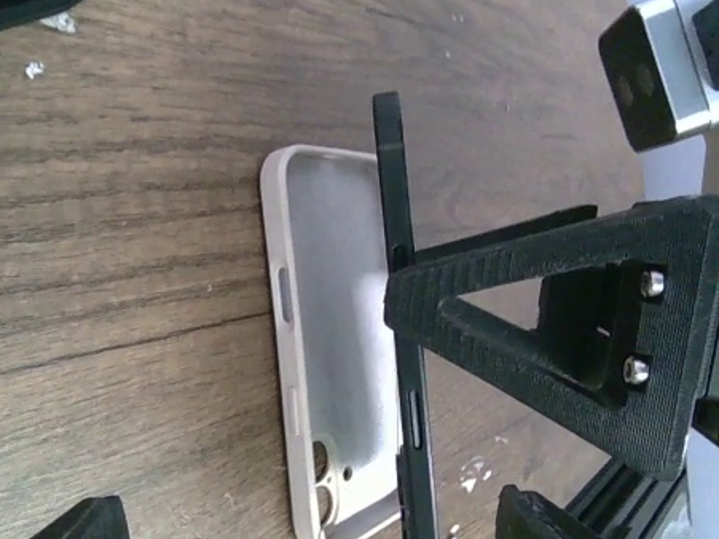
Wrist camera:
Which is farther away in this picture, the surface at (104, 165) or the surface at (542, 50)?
The surface at (542, 50).
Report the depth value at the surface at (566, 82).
47.6 cm.
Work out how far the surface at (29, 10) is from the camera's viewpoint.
15.5 cm.
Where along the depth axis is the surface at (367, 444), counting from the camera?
25.9 cm.
